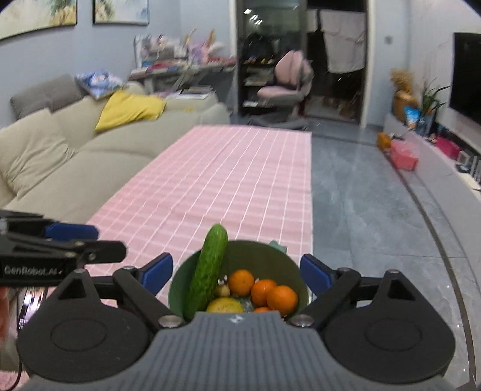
Would the cucumber make it through a 6cm-wide passage? Reply YES or NO.
YES
From where this photo was taken, how far away is the cucumber?
Its depth is about 31.0cm.
Compare the green bowl with the pink checked cloth: which one is closer to the camera?
Closer: the green bowl
